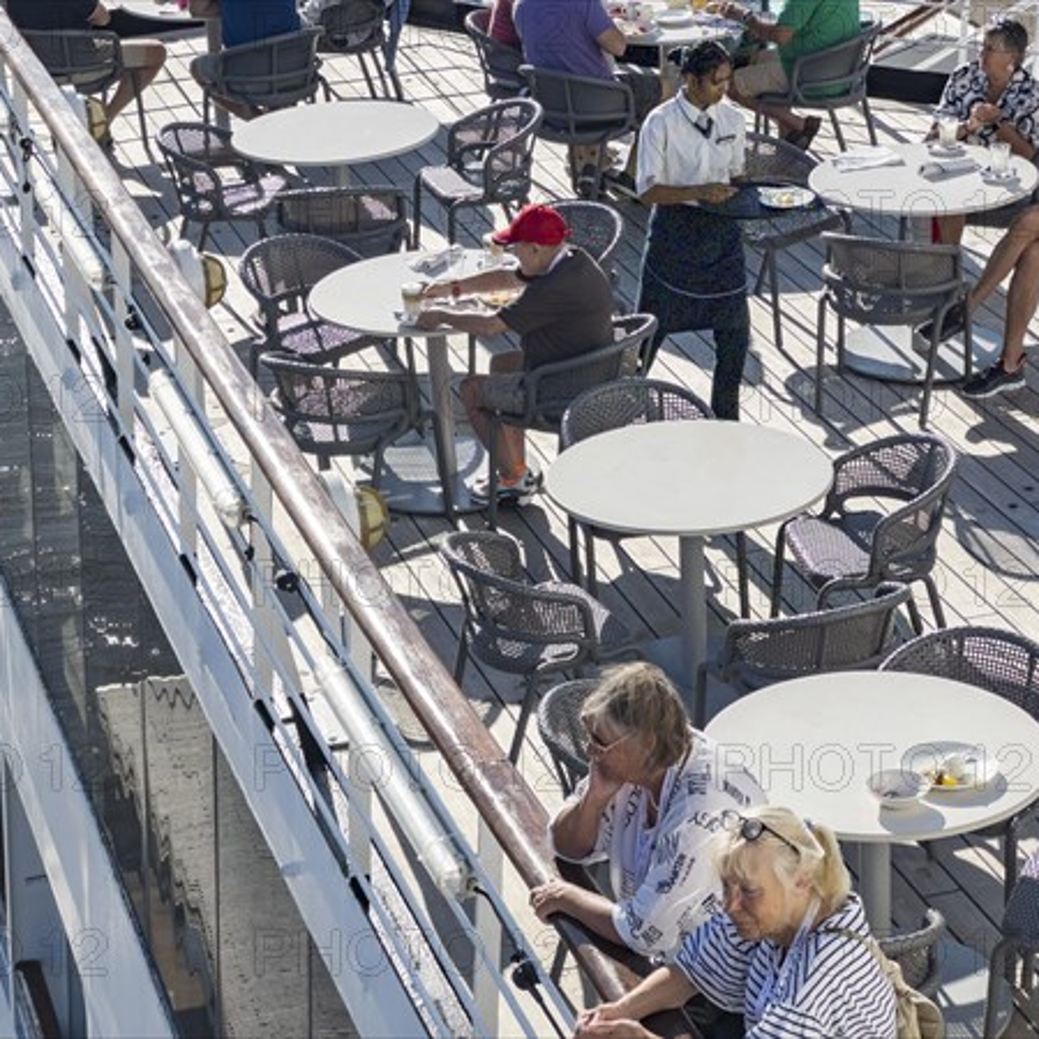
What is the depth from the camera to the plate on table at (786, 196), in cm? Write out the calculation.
Edge pixels: (758, 199), (816, 197)
Real size parallel to the image plane: about 23.4 cm
Size in pixels = sqrt((816 - 758)^2 + (199 - 197)^2) = 58 px
Focal length: about 2400 px
Distance = focal length * real size / size in pixels = 2400 * 23.4 / 58 = 968.3 cm
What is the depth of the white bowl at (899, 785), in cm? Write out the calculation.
Edge pixels: (871, 794), (926, 778)
Real size parallel to the image plane: about 13.7 cm
Size in pixels = sqrt((926 - 871)^2 + (794 - 778)^2) = 57 px
Distance = focal length * real size / size in pixels = 2400 * 13.7 / 57 = 576.8 cm
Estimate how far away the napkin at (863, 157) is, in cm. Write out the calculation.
Edge pixels: (833, 165), (901, 155)
Real size parallel to the image plane: about 28.9 cm
Size in pixels = sqrt((901 - 833)^2 + (165 - 155)^2) = 69 px
Distance = focal length * real size / size in pixels = 2400 * 28.9 / 69 = 1005.2 cm
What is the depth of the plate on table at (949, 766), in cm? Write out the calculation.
Edge pixels: (902, 765), (999, 765)
Real size parallel to the image plane: about 23.4 cm
Size in pixels = 999 - 902 = 97 px
Distance = focal length * real size / size in pixels = 2400 * 23.4 / 97 = 579.0 cm
